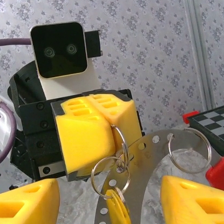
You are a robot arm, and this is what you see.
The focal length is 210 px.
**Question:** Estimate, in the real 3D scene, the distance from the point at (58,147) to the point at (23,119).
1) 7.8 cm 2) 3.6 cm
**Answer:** 2

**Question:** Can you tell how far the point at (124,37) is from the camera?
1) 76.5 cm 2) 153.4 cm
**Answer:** 1

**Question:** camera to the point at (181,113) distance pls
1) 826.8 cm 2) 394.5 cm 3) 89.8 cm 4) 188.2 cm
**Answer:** 3

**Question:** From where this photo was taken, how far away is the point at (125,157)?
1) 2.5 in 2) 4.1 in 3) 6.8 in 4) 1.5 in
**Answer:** 2

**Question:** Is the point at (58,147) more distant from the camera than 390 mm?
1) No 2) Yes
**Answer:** 1

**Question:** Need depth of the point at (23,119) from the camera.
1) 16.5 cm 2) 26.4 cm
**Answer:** 1

